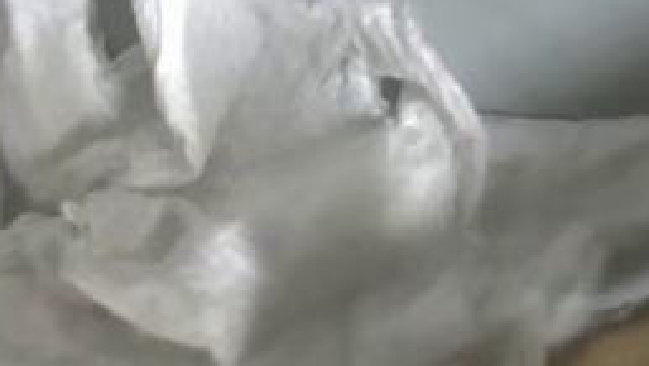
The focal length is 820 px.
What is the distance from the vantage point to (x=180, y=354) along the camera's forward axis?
0.402 feet

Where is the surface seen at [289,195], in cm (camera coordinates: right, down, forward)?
(-0.6, 0.2, 12.3)

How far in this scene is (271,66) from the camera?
0.123 meters

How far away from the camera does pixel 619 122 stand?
0.127m

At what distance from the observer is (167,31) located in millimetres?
116

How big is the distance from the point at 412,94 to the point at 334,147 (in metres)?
0.014

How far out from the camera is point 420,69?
0.404 ft

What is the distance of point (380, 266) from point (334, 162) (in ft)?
0.056

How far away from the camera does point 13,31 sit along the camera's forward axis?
0.401 feet

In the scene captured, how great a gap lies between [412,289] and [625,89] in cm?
4.3

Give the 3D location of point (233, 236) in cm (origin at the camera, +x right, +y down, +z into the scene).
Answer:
(-1.4, 0.8, 12.1)

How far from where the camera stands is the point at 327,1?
4.79 inches

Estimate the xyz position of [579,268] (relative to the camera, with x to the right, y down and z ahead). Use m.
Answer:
(0.038, 0.013, 0.127)

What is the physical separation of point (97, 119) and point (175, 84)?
1.7 cm

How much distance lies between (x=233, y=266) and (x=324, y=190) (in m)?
0.018

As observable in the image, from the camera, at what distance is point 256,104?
12.3cm

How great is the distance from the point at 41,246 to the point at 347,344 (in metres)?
0.049

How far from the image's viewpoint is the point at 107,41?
0.133 metres
